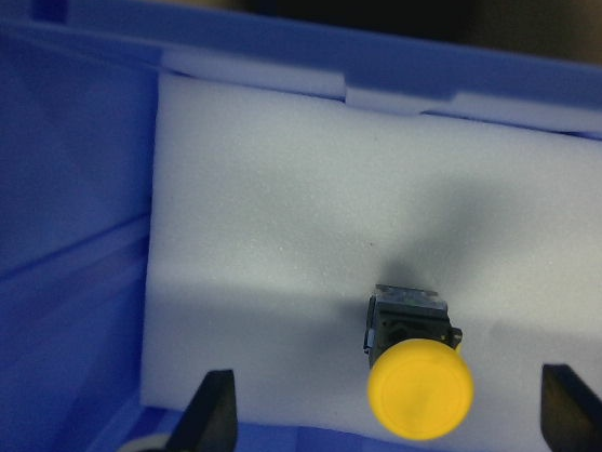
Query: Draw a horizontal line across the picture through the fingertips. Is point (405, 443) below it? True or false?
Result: true
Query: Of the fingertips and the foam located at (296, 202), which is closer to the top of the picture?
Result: the foam located at (296, 202)
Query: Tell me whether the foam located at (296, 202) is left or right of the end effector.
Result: left
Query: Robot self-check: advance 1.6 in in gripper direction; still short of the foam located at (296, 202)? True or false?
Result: true
